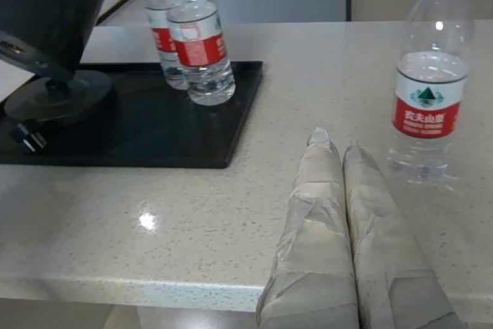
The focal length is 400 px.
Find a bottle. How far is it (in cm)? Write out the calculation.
Position in the image: (433, 66)
Edges: (398, 64), (467, 73)
Size in pixels = √((467 − 398)² + (73 − 64)²) = 70 px
Actual size ≈ 5.7 cm
Distance = focal length × actual size ÷ size in pixels = 400 × 5.7 ÷ 70 = 32.6 cm
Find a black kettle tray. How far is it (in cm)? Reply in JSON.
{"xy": [155, 130], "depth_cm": 50.8}
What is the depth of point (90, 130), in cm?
51.5
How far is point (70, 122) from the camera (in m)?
0.520
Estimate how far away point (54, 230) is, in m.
0.393
